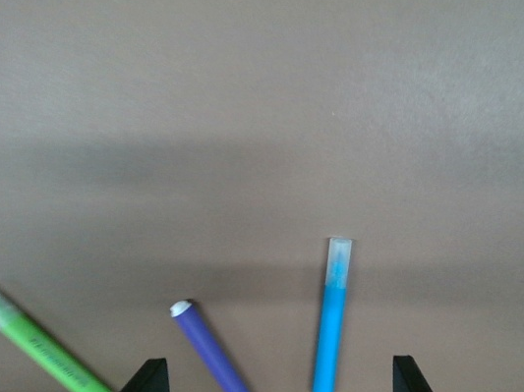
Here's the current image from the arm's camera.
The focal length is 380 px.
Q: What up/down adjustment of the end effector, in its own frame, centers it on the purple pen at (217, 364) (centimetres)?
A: down: 6.0
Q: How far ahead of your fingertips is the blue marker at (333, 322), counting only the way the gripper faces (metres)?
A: 0.112
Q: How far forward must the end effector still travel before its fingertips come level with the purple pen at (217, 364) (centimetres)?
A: 11.7
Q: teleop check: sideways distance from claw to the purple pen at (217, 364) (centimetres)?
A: left: 5.5
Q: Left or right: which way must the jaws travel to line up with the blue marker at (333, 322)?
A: right
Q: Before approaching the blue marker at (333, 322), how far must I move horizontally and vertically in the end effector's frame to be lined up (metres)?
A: right: 0.032 / down: 0.025
